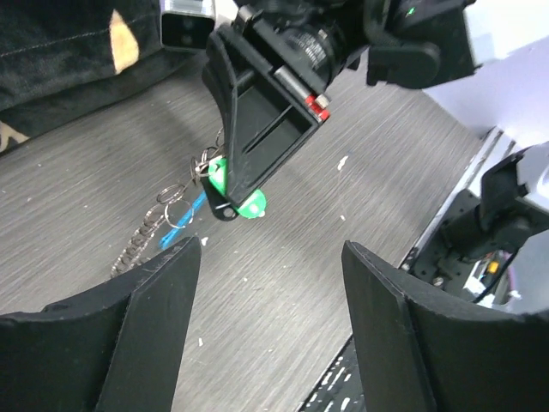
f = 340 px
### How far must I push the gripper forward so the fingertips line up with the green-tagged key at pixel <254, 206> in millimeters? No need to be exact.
Approx. 66 mm.

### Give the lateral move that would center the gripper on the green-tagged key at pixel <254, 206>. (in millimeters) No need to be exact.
12 mm to the left.

